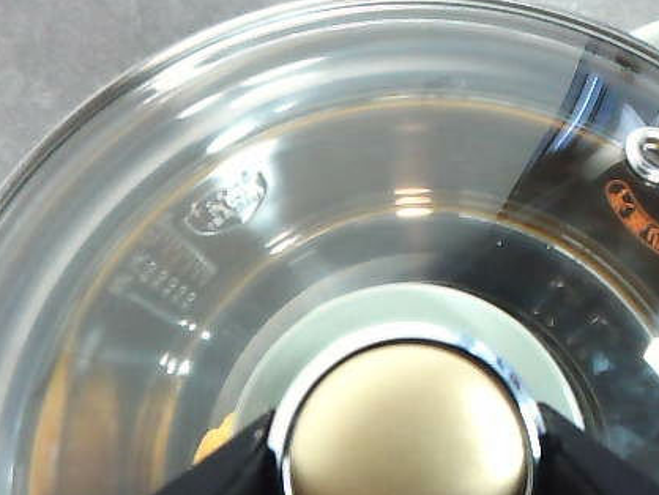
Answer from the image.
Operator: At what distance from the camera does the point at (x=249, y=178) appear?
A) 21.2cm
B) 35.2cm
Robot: A) 21.2cm
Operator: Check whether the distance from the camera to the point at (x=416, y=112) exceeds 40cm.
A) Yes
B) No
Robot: B) No
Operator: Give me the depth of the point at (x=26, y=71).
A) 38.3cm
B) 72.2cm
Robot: A) 38.3cm
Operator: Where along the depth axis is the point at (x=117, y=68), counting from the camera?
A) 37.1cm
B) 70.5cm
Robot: A) 37.1cm
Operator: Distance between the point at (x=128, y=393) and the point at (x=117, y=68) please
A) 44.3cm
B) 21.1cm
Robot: B) 21.1cm
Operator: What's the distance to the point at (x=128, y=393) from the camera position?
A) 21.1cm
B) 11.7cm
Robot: A) 21.1cm
